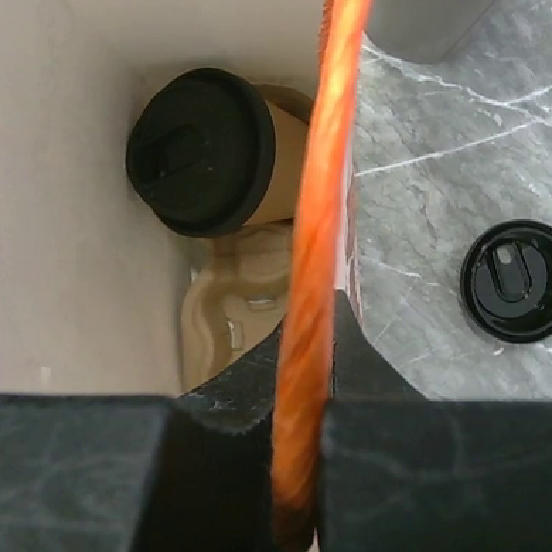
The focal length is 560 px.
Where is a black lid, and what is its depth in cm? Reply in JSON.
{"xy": [521, 268], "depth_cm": 41.7}
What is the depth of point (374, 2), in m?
0.379
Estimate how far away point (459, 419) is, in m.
0.034
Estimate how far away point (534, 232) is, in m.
0.403
